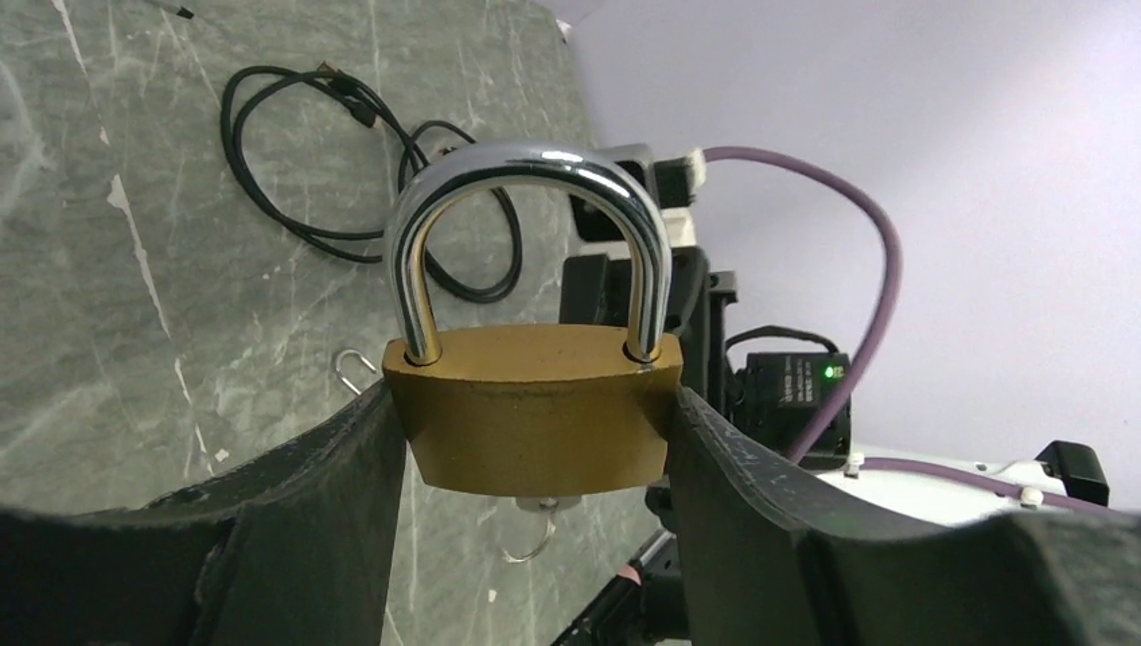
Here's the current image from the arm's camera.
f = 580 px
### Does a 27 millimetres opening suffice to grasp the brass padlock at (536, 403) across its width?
No

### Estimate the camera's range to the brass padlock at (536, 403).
11.9 centimetres

